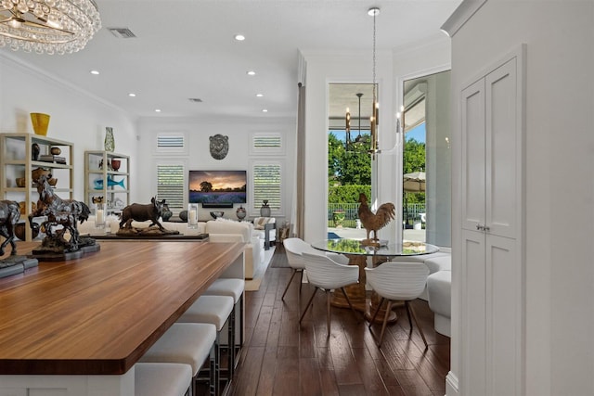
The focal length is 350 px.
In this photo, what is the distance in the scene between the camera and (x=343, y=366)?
2.47 meters

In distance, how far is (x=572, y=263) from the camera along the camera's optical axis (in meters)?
1.10

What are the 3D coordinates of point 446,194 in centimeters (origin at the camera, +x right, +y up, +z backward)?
(185, 5, -428)

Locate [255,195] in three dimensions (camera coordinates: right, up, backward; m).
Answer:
(-1.10, 0.07, -9.28)

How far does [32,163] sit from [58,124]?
1.36m

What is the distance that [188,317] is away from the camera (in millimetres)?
1724

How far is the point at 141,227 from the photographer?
453 centimetres

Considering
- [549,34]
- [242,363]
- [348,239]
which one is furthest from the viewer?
[348,239]

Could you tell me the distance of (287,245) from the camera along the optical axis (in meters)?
3.94

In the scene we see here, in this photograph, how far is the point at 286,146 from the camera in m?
9.30

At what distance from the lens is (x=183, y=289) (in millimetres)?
1288

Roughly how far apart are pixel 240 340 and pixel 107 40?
4186 millimetres

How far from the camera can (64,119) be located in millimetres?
6301

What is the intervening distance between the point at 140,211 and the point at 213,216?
4866 mm

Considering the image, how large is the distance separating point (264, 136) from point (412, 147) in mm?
5336

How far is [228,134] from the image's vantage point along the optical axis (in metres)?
9.36

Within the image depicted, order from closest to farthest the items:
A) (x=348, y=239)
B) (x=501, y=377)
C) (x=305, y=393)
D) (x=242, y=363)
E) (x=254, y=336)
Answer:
(x=501, y=377) → (x=305, y=393) → (x=242, y=363) → (x=254, y=336) → (x=348, y=239)

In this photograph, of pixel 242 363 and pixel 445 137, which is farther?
pixel 445 137

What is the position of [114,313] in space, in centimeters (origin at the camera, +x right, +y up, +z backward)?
(-53, -34, -102)

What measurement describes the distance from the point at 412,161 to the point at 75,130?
6.14 metres

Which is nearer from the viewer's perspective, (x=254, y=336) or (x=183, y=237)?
(x=254, y=336)

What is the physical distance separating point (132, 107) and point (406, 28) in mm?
6622

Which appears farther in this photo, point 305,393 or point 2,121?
point 2,121
